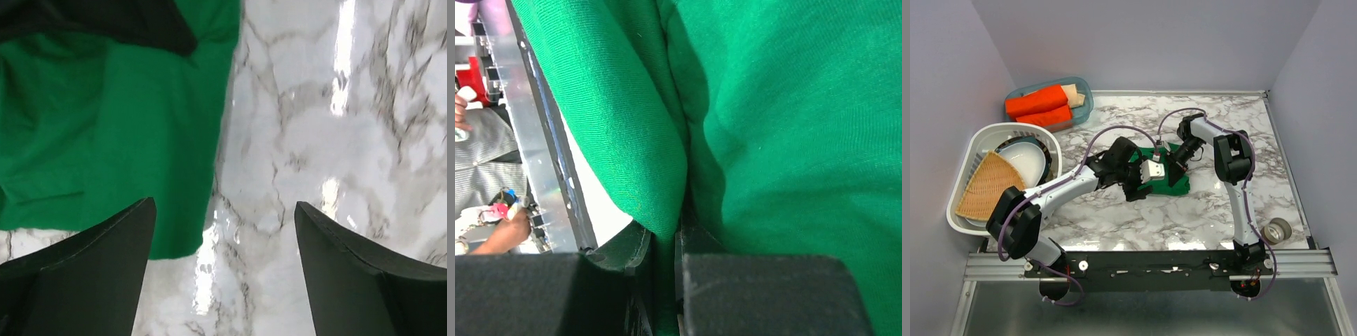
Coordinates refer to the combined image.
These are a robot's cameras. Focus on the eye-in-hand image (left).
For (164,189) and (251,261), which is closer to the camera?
(164,189)

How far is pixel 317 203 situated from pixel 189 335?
0.508 feet

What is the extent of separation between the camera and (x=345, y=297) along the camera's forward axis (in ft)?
0.27

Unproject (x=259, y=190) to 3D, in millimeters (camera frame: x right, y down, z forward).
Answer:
(29, 18, 247)

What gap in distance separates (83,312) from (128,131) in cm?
12.8

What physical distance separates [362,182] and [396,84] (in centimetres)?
8.0

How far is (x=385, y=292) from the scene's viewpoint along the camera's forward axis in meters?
0.06

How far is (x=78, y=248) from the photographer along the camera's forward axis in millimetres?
89

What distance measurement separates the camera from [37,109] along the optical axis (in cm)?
24.7

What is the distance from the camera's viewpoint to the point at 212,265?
0.25 m

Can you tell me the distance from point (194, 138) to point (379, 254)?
0.15 m

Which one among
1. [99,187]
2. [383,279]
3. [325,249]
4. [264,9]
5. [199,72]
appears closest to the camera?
[383,279]

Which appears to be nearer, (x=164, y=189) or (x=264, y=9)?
(x=164, y=189)

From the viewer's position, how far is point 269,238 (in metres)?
0.25

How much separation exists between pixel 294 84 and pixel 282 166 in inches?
2.58

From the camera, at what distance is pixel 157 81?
0.655ft

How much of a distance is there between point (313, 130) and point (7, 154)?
233 millimetres

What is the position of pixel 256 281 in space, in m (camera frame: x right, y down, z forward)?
(0.028, 0.094, 0.252)

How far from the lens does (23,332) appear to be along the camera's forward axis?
6.3 centimetres

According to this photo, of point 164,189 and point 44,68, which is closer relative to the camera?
point 164,189

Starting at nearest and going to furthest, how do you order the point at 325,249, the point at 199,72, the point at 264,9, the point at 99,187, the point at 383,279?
the point at 383,279, the point at 325,249, the point at 99,187, the point at 199,72, the point at 264,9

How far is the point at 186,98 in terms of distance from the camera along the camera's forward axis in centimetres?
20.7

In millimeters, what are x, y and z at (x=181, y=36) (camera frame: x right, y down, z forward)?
(-28, -88, 208)
